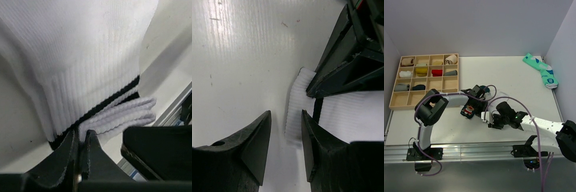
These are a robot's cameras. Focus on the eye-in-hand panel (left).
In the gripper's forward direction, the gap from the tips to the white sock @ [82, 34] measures 15 mm.
